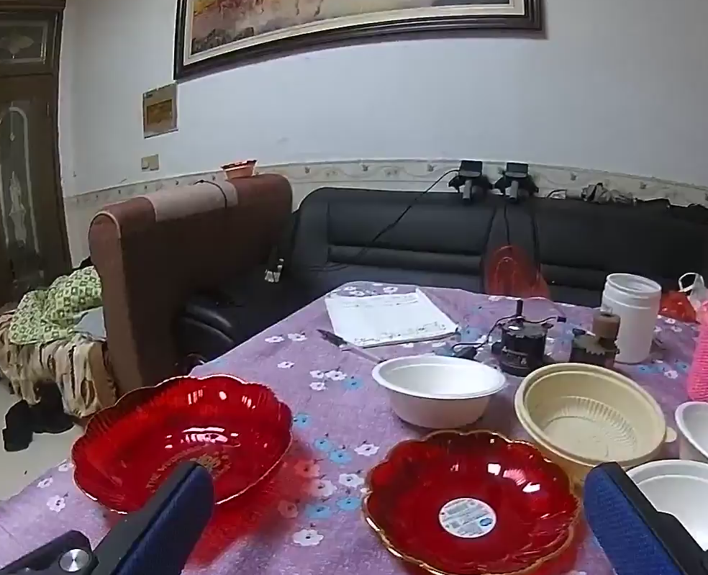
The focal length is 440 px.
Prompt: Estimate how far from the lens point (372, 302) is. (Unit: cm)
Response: 75.0 cm

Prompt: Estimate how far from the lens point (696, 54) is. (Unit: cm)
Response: 121.4 cm

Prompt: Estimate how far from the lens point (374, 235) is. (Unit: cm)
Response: 169.1 cm

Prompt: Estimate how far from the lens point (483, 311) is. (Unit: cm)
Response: 70.0 cm

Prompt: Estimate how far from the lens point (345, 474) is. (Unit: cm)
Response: 35.4 cm

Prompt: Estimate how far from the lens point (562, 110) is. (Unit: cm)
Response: 153.0 cm

